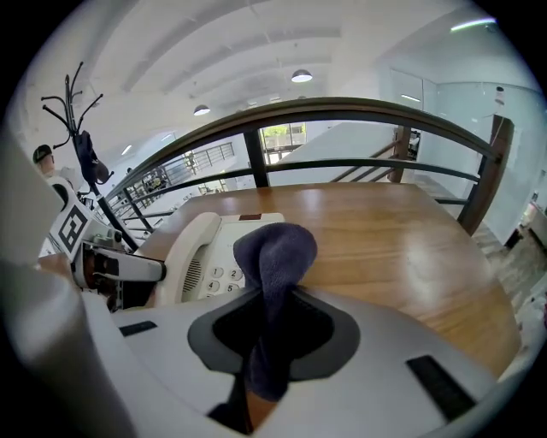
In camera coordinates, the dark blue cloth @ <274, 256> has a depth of 4 inches.
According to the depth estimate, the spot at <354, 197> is 13 inches from the camera.
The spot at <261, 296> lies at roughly 4 inches from the camera.
